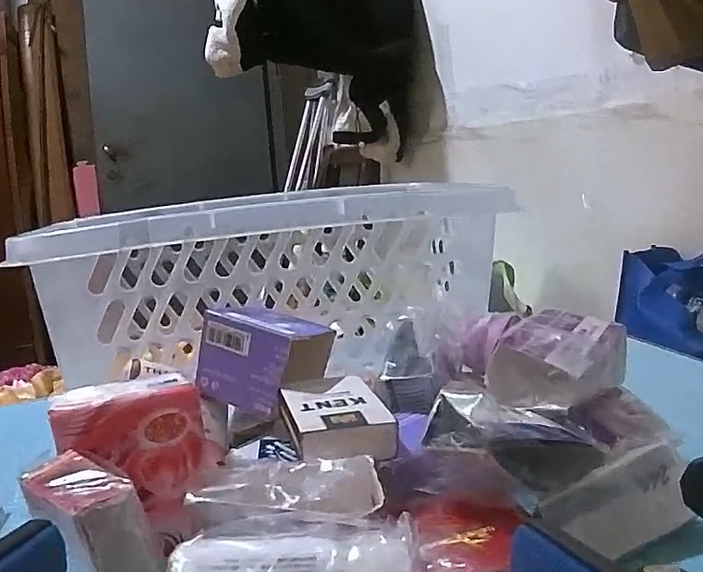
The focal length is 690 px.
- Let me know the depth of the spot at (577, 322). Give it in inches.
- The spot at (577, 322) has a depth from the camera of 12.2 in.
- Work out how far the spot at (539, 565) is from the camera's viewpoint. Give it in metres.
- The depth of the spot at (539, 565) is 0.121 m.
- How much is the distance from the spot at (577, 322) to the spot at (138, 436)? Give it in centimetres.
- The 3D distance between the spot at (577, 322) and the spot at (138, 436) comes to 20.1 cm.
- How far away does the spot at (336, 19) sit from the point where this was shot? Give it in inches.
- The spot at (336, 19) sits 57.7 in from the camera.
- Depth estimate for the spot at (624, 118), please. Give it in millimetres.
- The depth of the spot at (624, 118) is 975 mm.
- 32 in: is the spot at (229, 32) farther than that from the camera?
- yes
